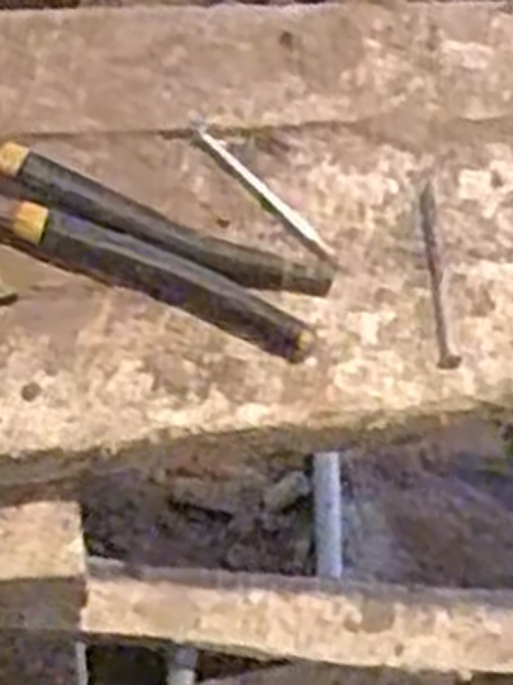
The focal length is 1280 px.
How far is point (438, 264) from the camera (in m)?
0.462
